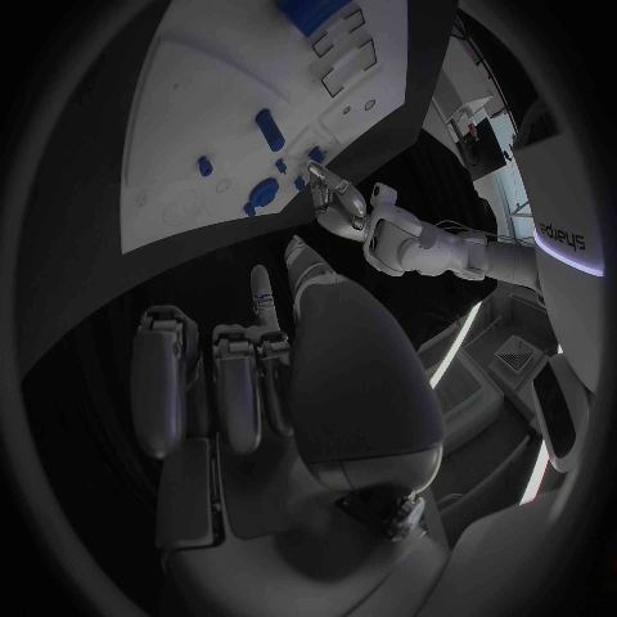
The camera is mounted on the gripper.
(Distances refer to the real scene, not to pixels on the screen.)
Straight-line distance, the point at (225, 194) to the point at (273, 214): 24.0 centimetres.
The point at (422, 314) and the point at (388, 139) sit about 105.6 centimetres from each other.
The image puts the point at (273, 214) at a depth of 47.0 centimetres.
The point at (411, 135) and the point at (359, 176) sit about 24.6 centimetres from each other.
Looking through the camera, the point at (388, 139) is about 38.0 centimetres away.
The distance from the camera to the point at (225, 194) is 24.3 centimetres.
